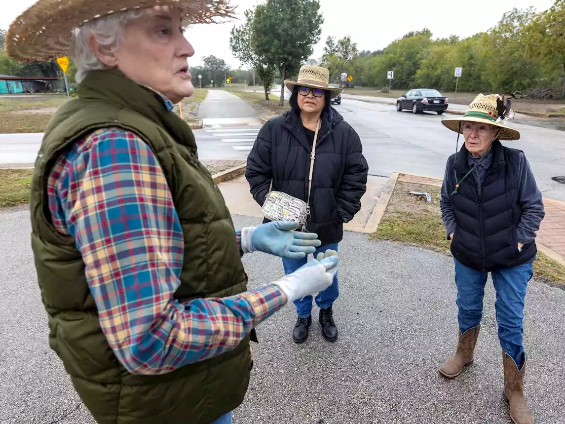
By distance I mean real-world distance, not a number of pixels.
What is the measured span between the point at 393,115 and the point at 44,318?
21412mm

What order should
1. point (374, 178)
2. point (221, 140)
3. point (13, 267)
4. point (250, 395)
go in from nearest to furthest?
point (250, 395) → point (13, 267) → point (374, 178) → point (221, 140)

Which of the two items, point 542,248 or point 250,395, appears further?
point 542,248

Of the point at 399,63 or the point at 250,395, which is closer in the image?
the point at 250,395

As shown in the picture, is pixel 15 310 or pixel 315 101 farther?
pixel 15 310

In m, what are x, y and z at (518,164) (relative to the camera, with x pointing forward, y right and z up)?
(2.37, 1.42, 0.28)

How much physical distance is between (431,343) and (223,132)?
45.8 feet

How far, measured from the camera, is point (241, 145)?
12.7 meters

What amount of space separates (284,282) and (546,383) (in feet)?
7.88

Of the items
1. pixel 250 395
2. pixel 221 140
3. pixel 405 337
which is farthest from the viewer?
pixel 221 140

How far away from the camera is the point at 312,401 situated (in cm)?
249

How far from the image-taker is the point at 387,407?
7.94ft

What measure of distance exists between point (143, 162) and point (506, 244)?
7.25 ft

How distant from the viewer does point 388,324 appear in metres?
3.26

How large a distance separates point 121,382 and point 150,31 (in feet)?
3.20

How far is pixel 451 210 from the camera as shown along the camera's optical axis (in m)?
2.75

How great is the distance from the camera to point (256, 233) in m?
1.71

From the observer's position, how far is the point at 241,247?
1.73 m

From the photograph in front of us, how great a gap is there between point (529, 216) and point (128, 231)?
233 centimetres

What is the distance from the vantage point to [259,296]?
1.10 meters

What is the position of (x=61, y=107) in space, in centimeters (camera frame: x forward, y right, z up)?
(109, -59, 28)

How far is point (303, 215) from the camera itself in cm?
262

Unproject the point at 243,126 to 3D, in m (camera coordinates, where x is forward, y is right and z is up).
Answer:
(17.74, -1.72, 3.78)
